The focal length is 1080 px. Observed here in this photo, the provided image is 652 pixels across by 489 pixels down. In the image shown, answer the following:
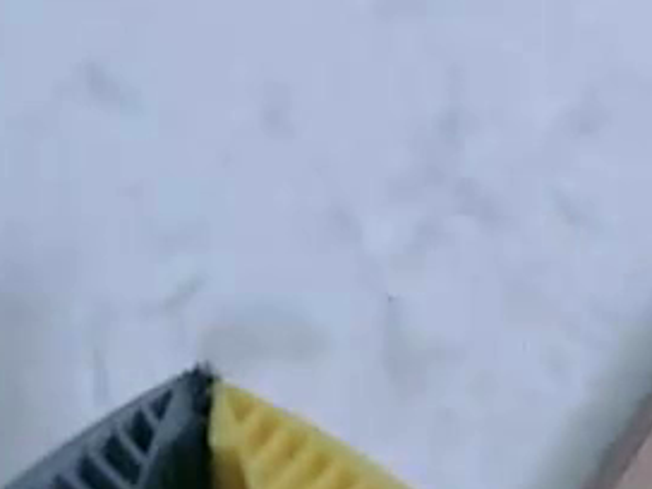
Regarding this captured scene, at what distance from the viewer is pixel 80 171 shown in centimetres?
16.9

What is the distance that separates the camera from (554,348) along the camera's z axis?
17.0cm

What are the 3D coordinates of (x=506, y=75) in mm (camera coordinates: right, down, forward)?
(30, -28, 179)

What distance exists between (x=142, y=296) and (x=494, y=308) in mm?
55

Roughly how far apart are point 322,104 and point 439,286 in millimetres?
35

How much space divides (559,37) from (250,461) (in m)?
0.102

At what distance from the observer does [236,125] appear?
17.3cm

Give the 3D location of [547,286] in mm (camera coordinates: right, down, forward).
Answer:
(35, 7, 172)

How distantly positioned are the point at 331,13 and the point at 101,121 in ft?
0.138

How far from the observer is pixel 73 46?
0.174 metres

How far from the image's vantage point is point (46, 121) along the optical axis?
17.1 centimetres

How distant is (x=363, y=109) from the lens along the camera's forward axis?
0.176 metres

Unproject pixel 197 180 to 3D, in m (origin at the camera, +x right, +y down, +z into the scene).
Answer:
(-0.020, -0.010, 0.171)

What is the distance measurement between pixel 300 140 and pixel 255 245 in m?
0.019

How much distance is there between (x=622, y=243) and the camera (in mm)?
174

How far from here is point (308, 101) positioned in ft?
0.575

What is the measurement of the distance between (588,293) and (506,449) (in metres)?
0.028

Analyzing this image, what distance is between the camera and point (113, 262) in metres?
0.167
